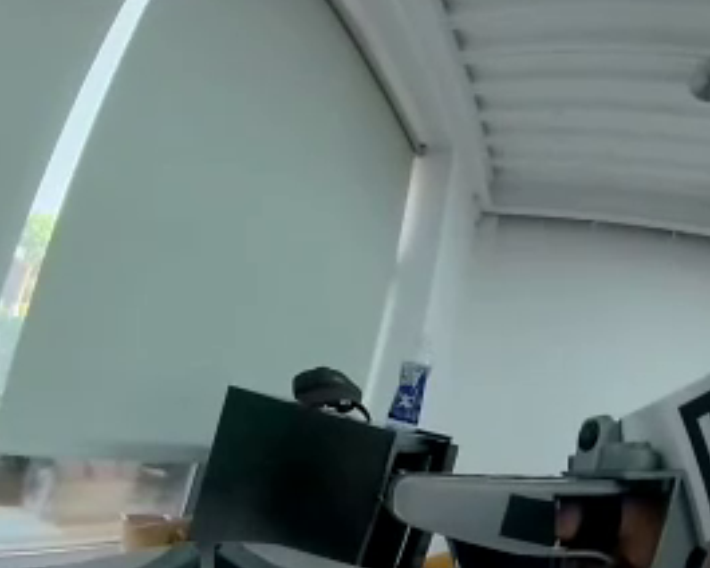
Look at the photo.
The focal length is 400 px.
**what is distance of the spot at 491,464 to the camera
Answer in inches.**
107.1 in

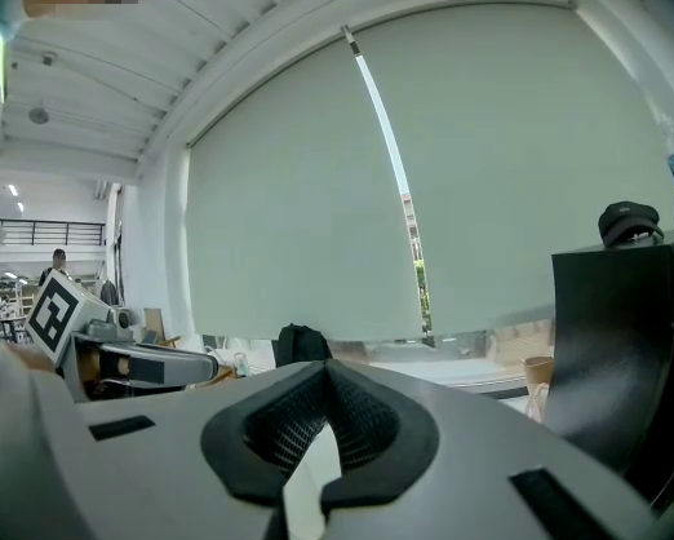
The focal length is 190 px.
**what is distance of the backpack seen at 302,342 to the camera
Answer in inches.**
36.1 in

